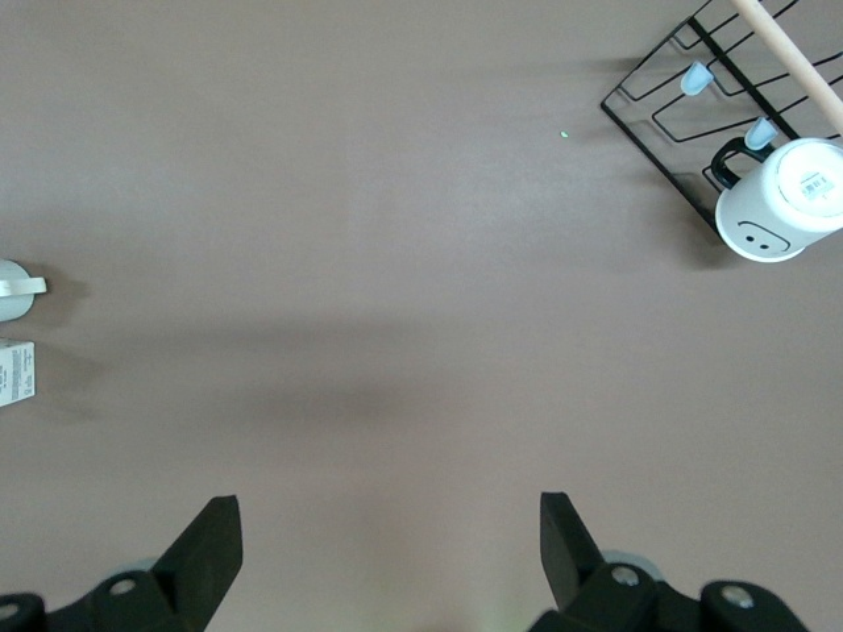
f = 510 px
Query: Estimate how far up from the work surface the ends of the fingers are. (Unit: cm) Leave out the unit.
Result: 46.7
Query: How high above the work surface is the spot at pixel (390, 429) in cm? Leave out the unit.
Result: 0.0
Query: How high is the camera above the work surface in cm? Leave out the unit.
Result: 61.9
